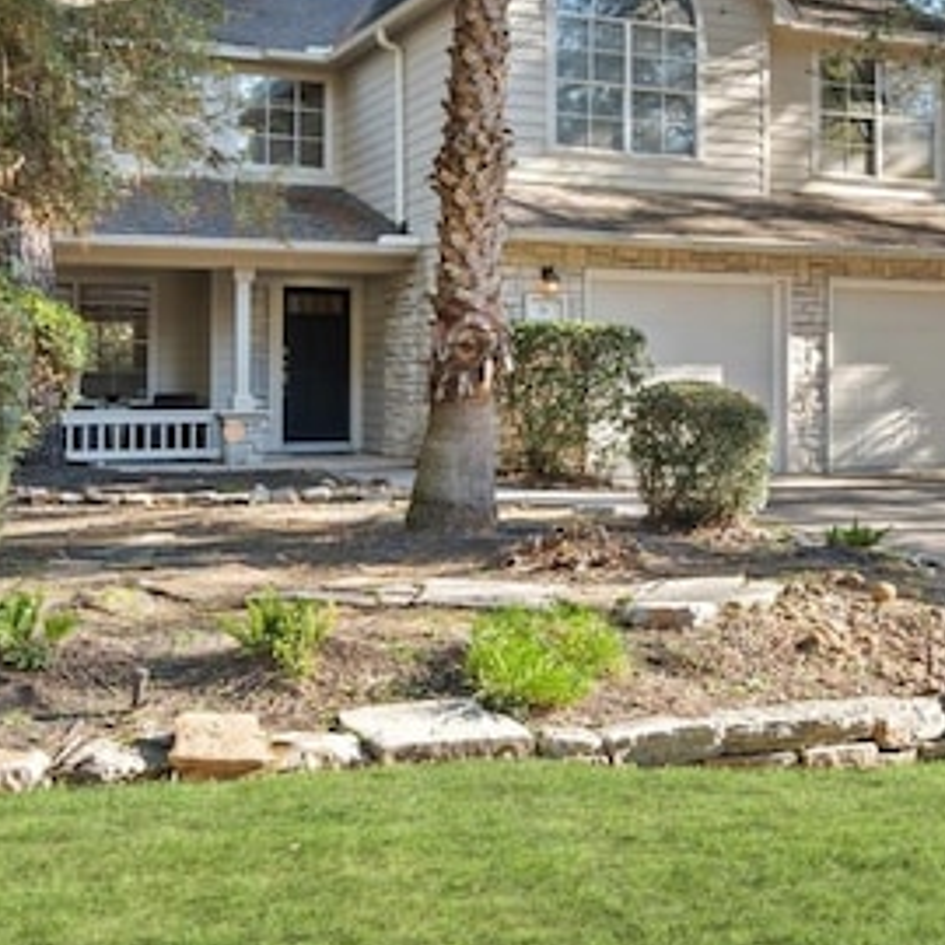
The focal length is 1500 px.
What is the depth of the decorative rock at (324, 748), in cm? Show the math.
Edge pixels: (270, 753), (364, 750)
Actual size: about 32.9 cm
Apparent size = sqrt((364 - 270)^2 + (753 - 750)^2) = 94 px
Depth = focal length * actual size / apparent size = 1500 * 32.9 / 94 = 525.0 cm
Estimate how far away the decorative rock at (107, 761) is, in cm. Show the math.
Edge pixels: (56, 768), (156, 766)
Actual size: about 33.8 cm
Apparent size = sqrt((156 - 56)^2 + (768 - 766)^2) = 100 px
Depth = focal length * actual size / apparent size = 1500 * 33.8 / 100 = 507.0 cm
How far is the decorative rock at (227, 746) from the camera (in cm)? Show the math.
Edge pixels: (168, 750), (274, 750)
Actual size: about 36.3 cm
Apparent size = 274 - 168 = 106 px
Depth = focal length * actual size / apparent size = 1500 * 36.3 / 106 = 513.7 cm
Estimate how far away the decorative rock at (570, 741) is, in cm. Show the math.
Edge pixels: (534, 739), (604, 744)
Actual size: about 25.0 cm
Apparent size = sqrt((604 - 534)^2 + (744 - 739)^2) = 70 px
Depth = focal length * actual size / apparent size = 1500 * 25.0 / 70 = 535.7 cm
